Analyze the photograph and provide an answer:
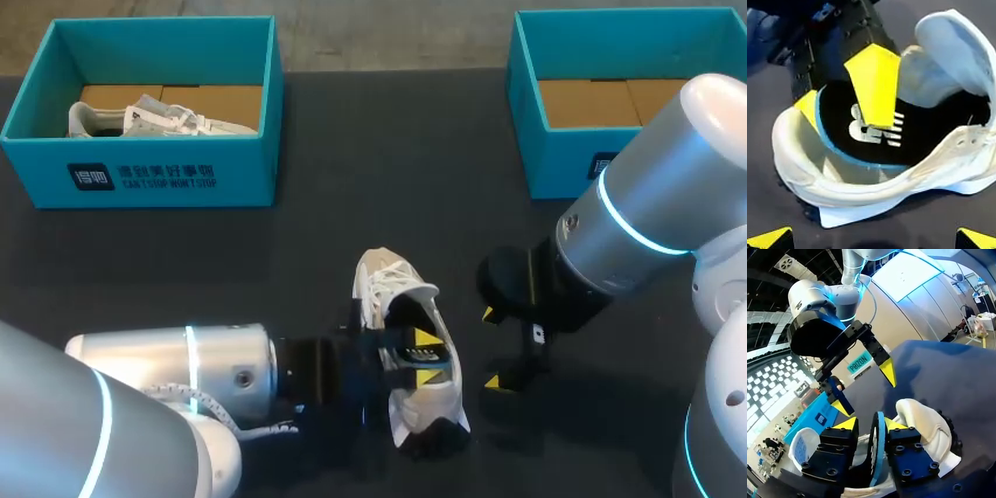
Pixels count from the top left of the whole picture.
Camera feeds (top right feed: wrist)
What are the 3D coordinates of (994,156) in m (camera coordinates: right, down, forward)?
(0.107, 0.025, 0.175)

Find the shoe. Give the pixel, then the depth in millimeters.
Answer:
(990, 132), 134 millimeters

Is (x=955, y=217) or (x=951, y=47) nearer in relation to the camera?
(x=951, y=47)

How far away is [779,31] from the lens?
0.524ft

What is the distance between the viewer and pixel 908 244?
0.640 feet

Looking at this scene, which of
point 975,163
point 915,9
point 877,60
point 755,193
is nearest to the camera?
point 877,60

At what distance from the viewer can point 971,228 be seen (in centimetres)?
19.9

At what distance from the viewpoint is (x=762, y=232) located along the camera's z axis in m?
0.202

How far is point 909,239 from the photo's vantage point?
19.7 cm

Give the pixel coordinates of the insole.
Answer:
(861,138)

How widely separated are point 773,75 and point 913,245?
289mm

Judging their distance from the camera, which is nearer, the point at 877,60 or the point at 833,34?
the point at 877,60

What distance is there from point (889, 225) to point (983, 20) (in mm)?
400

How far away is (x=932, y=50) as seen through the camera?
0.149m

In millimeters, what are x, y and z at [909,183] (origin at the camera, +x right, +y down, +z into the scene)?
(25, 38, 141)

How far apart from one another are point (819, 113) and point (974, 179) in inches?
6.03

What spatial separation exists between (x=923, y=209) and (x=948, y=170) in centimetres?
8.3

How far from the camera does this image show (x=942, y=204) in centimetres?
21.3

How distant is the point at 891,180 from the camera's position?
0.142 m
